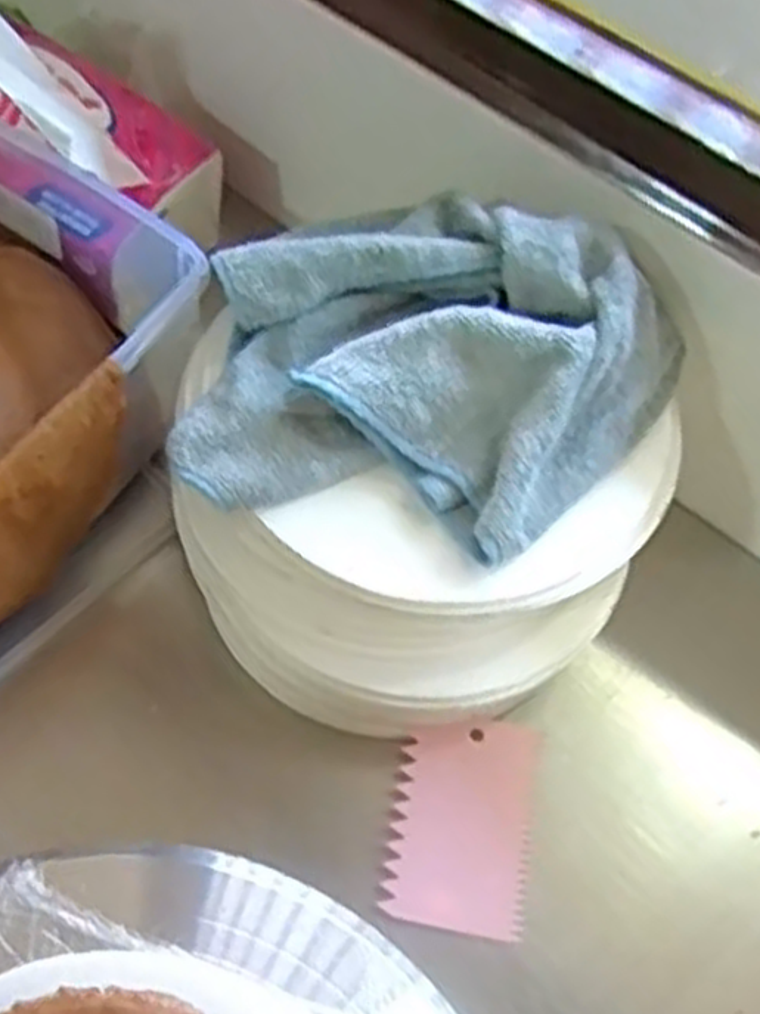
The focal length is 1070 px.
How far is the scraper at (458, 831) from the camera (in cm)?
55.0
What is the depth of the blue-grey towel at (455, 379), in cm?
49.0
